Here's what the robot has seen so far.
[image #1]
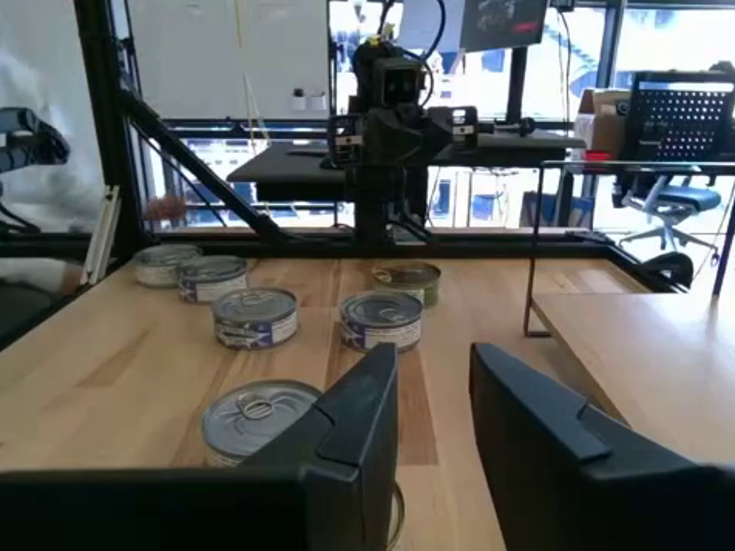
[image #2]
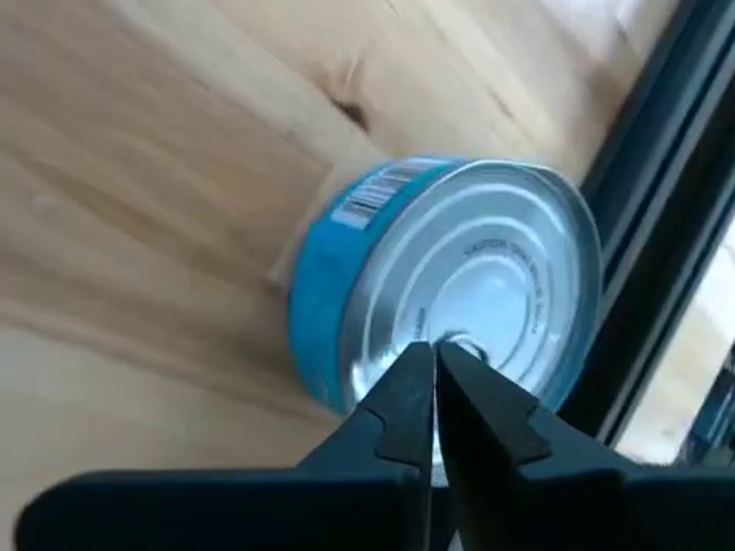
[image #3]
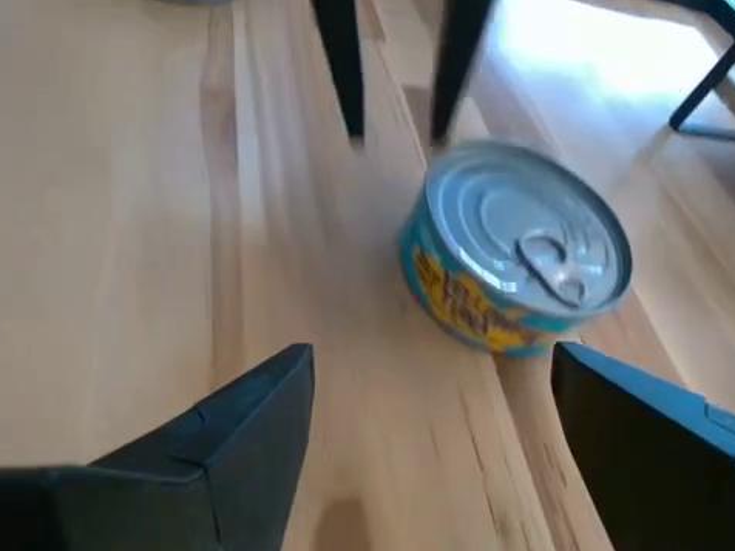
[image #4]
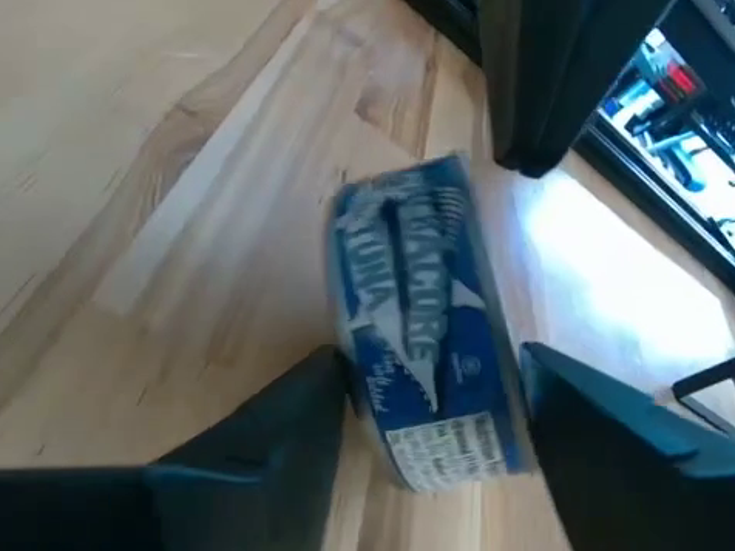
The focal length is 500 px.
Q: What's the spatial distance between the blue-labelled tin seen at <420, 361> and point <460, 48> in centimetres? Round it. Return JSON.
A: {"result_cm": 36}
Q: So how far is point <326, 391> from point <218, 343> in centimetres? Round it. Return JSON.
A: {"result_cm": 6}
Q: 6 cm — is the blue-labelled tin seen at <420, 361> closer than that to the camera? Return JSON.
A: {"result": false}
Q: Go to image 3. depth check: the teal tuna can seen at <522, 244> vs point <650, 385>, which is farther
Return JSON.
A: {"result": "teal tuna can seen at <522, 244>"}
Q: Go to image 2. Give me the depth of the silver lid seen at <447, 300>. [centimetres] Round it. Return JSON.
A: {"result_cm": 13}
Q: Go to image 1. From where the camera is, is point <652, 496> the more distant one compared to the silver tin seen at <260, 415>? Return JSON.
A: {"result": false}
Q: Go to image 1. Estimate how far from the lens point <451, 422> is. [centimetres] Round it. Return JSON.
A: {"result_cm": 39}
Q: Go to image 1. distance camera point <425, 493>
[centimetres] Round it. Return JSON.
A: {"result_cm": 32}
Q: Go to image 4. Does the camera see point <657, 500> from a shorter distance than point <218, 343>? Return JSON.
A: {"result": true}
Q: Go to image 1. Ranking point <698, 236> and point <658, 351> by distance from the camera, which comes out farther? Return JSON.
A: {"result": "point <698, 236>"}
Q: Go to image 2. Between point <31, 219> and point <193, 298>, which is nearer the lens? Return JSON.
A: {"result": "point <31, 219>"}
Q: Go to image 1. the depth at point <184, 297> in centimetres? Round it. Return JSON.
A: {"result_cm": 61}
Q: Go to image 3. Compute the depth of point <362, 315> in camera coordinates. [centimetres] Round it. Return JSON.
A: {"result_cm": 18}
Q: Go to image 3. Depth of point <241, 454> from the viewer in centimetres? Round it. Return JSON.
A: {"result_cm": 7}
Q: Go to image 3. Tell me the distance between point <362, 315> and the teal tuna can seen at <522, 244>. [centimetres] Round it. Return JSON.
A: {"result_cm": 6}
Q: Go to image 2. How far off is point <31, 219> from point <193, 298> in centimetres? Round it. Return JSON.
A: {"result_cm": 4}
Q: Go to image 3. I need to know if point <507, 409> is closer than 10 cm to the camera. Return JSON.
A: {"result": false}
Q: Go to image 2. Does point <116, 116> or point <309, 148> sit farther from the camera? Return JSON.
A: {"result": "point <309, 148>"}
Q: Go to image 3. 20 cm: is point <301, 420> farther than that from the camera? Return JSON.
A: {"result": false}
